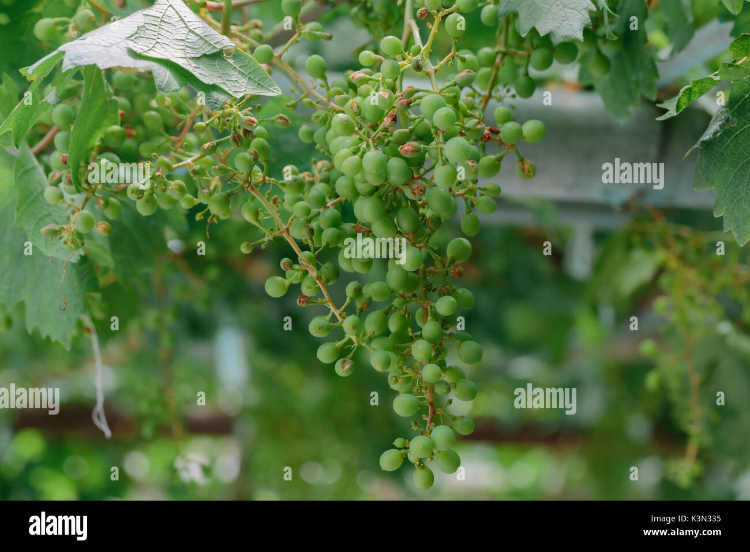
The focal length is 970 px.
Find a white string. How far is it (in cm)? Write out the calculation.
Pixel: (97, 382)
Endpoints: (87, 314), (105, 436)
Size in the image = √((105 − 87)² + (436 − 314)²) = 123 px
Physical size ≈ 6.1 cm
Depth = focal length × physical size ÷ size in the image = 970 × 6.1 ÷ 123 = 48.1 cm
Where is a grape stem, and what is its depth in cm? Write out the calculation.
Pixel: (295, 250)
Endpoints: (250, 185), (342, 321)
Size in the image = √((342 − 250)² + (321 − 185)²) = 164 px
Physical size ≈ 6.6 cm
Depth = focal length × physical size ÷ size in the image = 970 × 6.6 ÷ 164 = 39.0 cm
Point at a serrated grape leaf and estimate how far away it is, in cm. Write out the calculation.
Pixel: (92, 119)
Endpoints: (74, 184), (100, 71)
Size in the image = √((100 − 74)² + (184 − 71)²) = 116 px
Physical size ≈ 4.9 cm
Depth = focal length × physical size ÷ size in the image = 970 × 4.9 ÷ 116 = 41.0 cm
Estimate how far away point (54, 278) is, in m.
0.480
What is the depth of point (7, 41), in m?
0.486
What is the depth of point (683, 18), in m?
0.541
